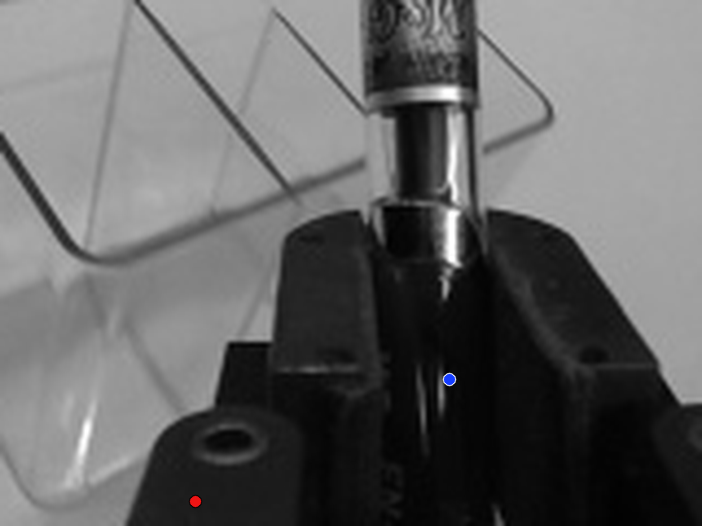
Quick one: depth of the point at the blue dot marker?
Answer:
Approximately 0.091 m
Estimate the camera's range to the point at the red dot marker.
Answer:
Approximately 0.063 m
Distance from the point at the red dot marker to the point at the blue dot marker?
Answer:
Approximately 0.034 m
